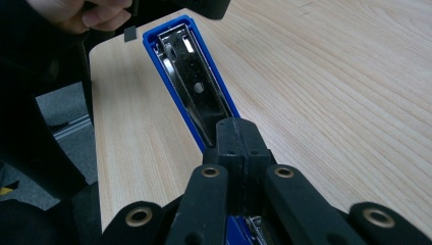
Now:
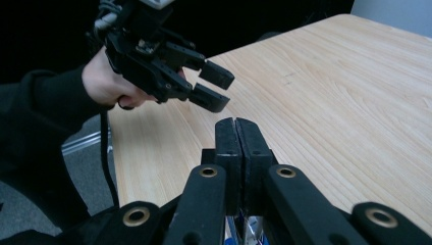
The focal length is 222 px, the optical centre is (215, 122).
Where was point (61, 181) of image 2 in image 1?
[47, 147]
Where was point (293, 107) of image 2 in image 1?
[314, 39]
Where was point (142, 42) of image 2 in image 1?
out of view
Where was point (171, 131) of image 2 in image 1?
[161, 78]
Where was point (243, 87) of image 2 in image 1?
[248, 23]
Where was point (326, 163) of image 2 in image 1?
[363, 99]
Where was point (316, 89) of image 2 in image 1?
[343, 16]
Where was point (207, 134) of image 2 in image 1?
hidden
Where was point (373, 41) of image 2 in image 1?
out of view
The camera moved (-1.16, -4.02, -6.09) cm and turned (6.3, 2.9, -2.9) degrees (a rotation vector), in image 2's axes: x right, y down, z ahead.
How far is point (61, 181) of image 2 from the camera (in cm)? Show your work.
Match in image 1: (47, 147)
Lens distortion: small
Without the rotation = (47, 147) rotated by (-6.3, -2.9, 2.9) degrees = (24, 164)
Disparity in x = 24 - 61 = -37 px
Pixels from centre = 24 - 215 = -191 px
Depth = (focal length × move right - pixels from centre × move ahead) / disparity = (222 × (-1.16) - (-191) × (-6.09)) / (-37) = (-257.52 - 1163.19) / (-37) = -1420.71 / (-37) = 38.4 cm
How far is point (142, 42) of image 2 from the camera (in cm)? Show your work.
Match in image 1: out of view, so can't triangulate
Depth ≈ 22.0 cm
